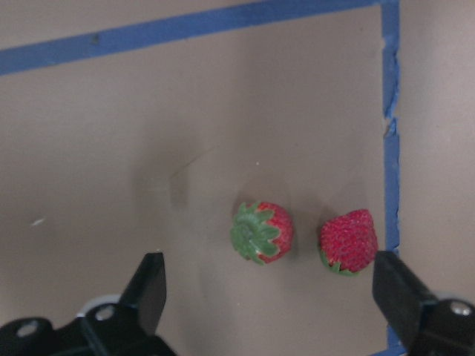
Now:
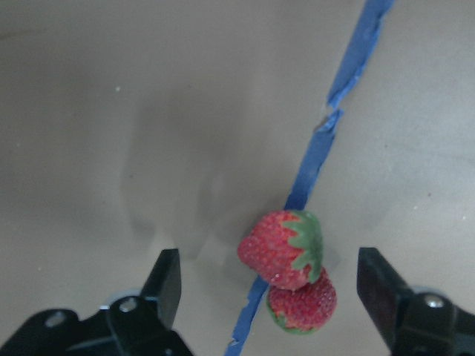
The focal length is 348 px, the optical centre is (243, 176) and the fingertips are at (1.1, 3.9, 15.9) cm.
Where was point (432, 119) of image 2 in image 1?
[461, 95]
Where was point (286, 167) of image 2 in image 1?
[375, 169]
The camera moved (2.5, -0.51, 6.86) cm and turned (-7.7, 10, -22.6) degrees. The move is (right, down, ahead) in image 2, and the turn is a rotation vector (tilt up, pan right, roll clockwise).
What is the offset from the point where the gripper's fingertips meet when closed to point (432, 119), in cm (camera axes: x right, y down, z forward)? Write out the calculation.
Match in image 1: (461, 95)
Lens distortion: small
Corrected for the turn = (461, 95) rotated by (7.7, -10, 22.6) degrees = (411, 129)
Parallax in x = 411 - 432 = -21 px
Pixels from centre = 411 - 243 = 168 px
Depth = (focal length * move right - pixels from centre * move ahead) / parallax = (348 * 2.5 - 168 * 6.86) / (-21) = (870 - 1152.48) / (-21) = -282.48 / (-21) = 13.5 cm
Right of the camera = (x - centre x) * depth / focal length = (432 - 243) * 13.5 / 348 = 7.3 cm
Down from the camera = (y - centre y) * depth / focal length = (119 - 176) * 13.5 / 348 = -2.2 cm
From the fingertips = (right, down, depth) - fingertips = (7.3, -2.2, 13.5) - (1.1, 3.9, 15.9) = (6.2, -6.1, -2.4) cm
Between the fingers? no
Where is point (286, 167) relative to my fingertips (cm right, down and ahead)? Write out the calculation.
Match in image 1: (375, 169)
Lens distortion: small
Corrected for the turn = (375, 169) rotated by (7.7, -10, 22.6) degrees = (313, 162)
Parallax in x = 313 - 286 = 27 px
Pixels from centre = 313 - 243 = 70 px
Depth = (focal length * move right - pixels from centre * move ahead) / parallax = (348 * 2.5 - 70 * 6.86) / 27 = (870 - 480.2) / 27 = 389.8 / 27 = 14.4 cm
Right of the camera = (x - centre x) * depth / focal length = (286 - 243) * 14.4 / 348 = 1.8 cm
Down from the camera = (y - centre y) * depth / focal length = (167 - 176) * 14.4 / 348 = -0.4 cm
From the fingertips = (right, down, depth) - fingertips = (1.8, -0.4, 14.4) - (1.1, 3.9, 15.9) = (0.7, -4.3, -1.5) cm
Between the fingers? no
